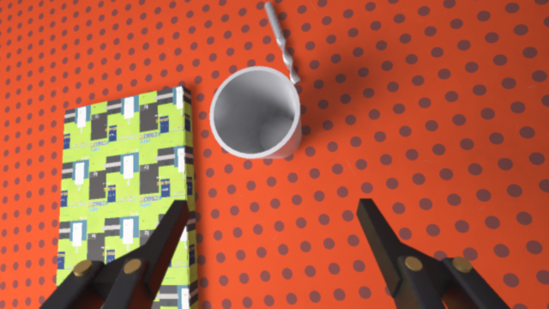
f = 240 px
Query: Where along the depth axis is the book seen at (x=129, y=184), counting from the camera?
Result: The depth is 26.8 centimetres.
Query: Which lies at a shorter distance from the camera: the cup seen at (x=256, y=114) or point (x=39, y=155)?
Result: It's the cup seen at (x=256, y=114).
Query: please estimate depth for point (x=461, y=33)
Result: Approximately 22.2 centimetres.
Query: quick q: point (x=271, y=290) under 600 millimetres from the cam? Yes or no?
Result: yes
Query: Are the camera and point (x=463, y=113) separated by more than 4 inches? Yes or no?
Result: yes
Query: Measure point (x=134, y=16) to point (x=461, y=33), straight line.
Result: Close to 38.0 centimetres.
